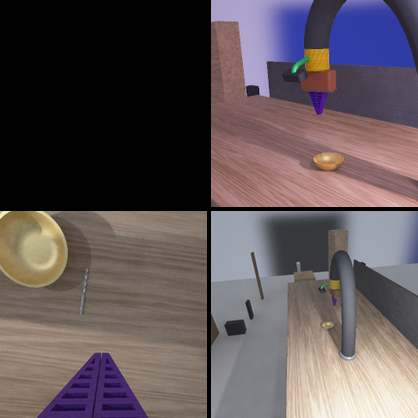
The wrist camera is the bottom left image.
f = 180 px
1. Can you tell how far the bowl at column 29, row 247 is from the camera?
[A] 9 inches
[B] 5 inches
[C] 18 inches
A
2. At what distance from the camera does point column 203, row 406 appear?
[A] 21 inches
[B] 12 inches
B
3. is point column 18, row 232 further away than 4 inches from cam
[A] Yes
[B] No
A
